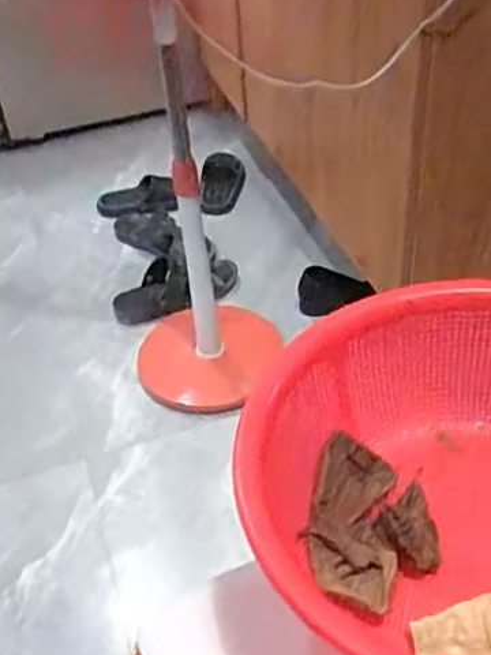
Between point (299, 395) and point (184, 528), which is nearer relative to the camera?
point (299, 395)

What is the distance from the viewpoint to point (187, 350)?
1.578 m

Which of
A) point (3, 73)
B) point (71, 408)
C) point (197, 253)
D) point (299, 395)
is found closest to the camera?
point (299, 395)

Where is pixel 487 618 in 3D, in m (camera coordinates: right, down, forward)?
(0.147, 0.177, 0.450)

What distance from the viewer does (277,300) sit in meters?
1.892

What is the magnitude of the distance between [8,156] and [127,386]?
1.095 m

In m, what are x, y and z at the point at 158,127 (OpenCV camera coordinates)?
(-0.233, -0.540, 2.105)

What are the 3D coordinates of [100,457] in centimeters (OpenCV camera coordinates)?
(-25.2, 22.8, 133.2)

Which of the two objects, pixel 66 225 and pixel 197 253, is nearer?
pixel 197 253

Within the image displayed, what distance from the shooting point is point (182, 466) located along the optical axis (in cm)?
129.8

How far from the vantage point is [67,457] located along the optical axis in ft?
4.446

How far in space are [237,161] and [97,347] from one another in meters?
0.746

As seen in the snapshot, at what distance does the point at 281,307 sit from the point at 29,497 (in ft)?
2.659

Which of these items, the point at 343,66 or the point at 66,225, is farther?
the point at 66,225

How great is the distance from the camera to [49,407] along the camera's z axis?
144.4 centimetres

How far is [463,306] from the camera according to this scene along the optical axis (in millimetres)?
562

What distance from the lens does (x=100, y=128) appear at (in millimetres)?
2174

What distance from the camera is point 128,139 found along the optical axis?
214.1 centimetres

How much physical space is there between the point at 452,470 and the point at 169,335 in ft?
3.469

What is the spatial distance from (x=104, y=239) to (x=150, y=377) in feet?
1.484

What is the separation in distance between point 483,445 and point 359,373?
0.379 feet

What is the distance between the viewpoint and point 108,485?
129.8cm

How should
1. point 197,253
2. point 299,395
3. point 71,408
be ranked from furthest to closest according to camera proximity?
point 197,253 > point 71,408 > point 299,395
